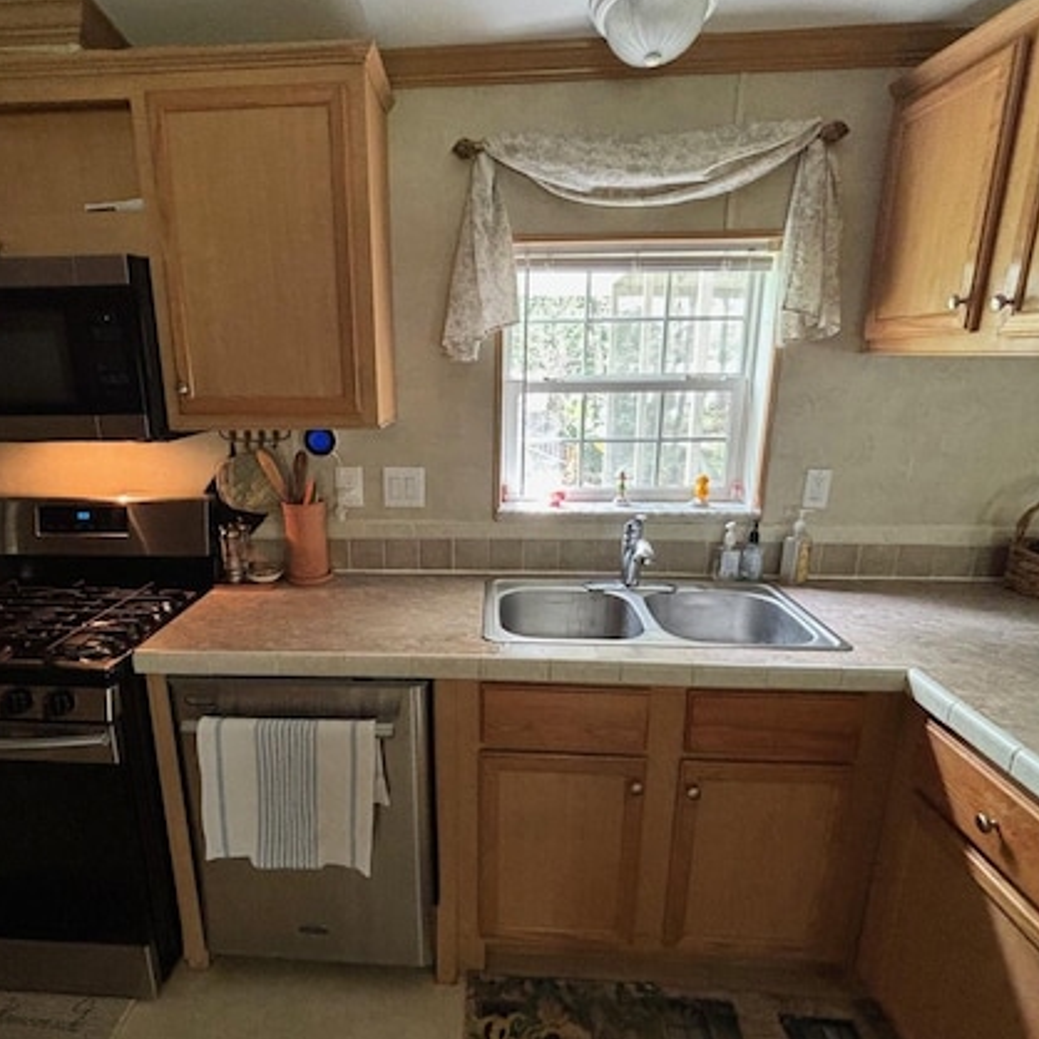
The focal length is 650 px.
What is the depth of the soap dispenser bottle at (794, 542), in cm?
188.7
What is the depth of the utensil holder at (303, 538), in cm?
191.1
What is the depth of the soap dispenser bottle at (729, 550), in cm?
190.1
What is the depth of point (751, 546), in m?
1.903
